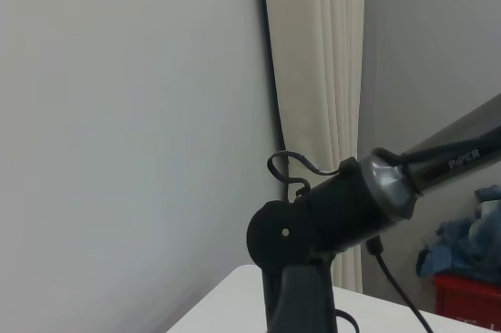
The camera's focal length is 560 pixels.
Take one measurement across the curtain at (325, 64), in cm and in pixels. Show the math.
Actual span ≈ 22.3 cm
Endpoints: (273, 64), (361, 64)
Span in the image = 361 − 273 = 88 px
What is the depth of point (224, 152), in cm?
122.6
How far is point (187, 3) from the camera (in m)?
1.02
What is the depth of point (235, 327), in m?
1.05
